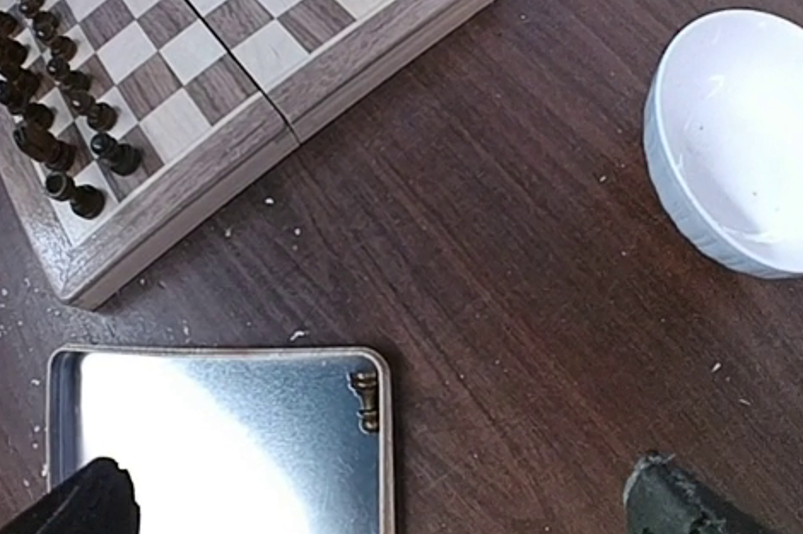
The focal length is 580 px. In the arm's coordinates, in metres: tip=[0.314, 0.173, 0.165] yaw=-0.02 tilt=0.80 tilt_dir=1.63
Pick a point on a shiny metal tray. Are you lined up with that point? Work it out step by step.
Shiny metal tray: at (255, 451)
Going straight down, the gripper lands at: (411, 443)
Error right in the image ≈ -0.070 m
Error up in the image ≈ -0.003 m
Image right, in the arm's axes = (cos(yaw), sin(yaw)) = (cos(-0.02), sin(-0.02)) = (1.000, -0.020)
Image up, in the arm's axes = (-sin(yaw), cos(yaw)) = (0.020, 1.000)
Move = error right × image right + error up × image up = -0.070 × (1.000, -0.020) + (-0.003) × (0.020, 1.000) = (-0.070, -0.002) m
Goal = tip + move = (0.314, 0.173) + (-0.070, -0.002) = (0.244, 0.171) m
Distance to move = √((-0.070)² + (-0.002)²) = 0.070 m
Lined up (within 0.02 m)? 0.070 ≥ 0.02, so no
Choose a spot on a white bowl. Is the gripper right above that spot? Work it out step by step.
White bowl: at (764, 144)
Going straight down, the gripper lands at: (411, 443)
Error right in the image ≈ 0.179 m
Error up in the image ≈ 0.121 m
Image right, in the arm's axes = (cos(yaw), sin(yaw)) = (cos(-0.02), sin(-0.02)) = (1.000, -0.020)
Image up, in the arm's axes = (-sin(yaw), cos(yaw)) = (0.020, 1.000)
Move = error right × image right + error up × image up = 0.179 × (1.000, -0.020) + 0.121 × (0.020, 1.000) = (0.181, 0.117) m
Goal = tip + move = (0.314, 0.173) + (0.181, 0.117) = (0.495, 0.290) m
Distance to move = √(0.181² + 0.117²) = 0.216 m
Lined up (within 0.02 m)? 0.216 ≥ 0.02, so no
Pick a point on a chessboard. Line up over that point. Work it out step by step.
Chessboard: at (226, 41)
Going straight down, the gripper lands at: (411, 443)
Error right in the image ≈ -0.085 m
Error up in the image ≈ 0.193 m
Image right, in the arm's axes = (cos(yaw), sin(yaw)) = (cos(-0.02), sin(-0.02)) = (1.000, -0.020)
Image up, in the arm's axes = (-sin(yaw), cos(yaw)) = (0.020, 1.000)
Move = error right × image right + error up × image up = -0.085 × (1.000, -0.020) + 0.193 × (0.020, 1.000) = (-0.081, 0.195) m
Goal = tip + move = (0.314, 0.173) + (-0.081, 0.195) = (0.233, 0.368) m
Distance to move = √((-0.081)² + 0.195²) = 0.211 m
Lined up to begin with (within 0.02 m)? 0.211 ≥ 0.02, so no
